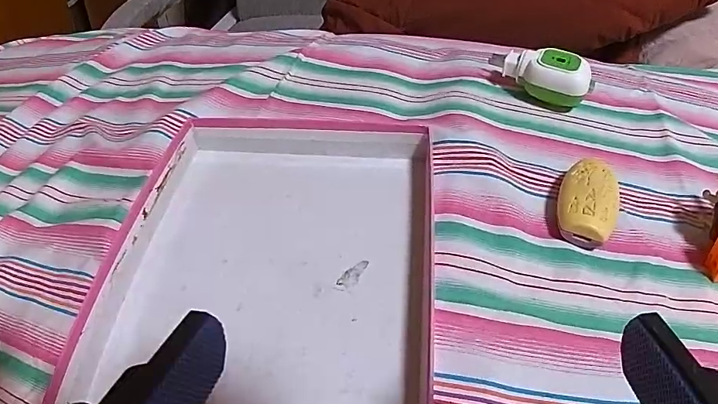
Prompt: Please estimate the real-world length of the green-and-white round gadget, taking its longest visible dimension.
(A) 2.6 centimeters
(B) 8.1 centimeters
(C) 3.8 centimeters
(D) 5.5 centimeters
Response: B

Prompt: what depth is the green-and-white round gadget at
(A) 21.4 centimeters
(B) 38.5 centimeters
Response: B

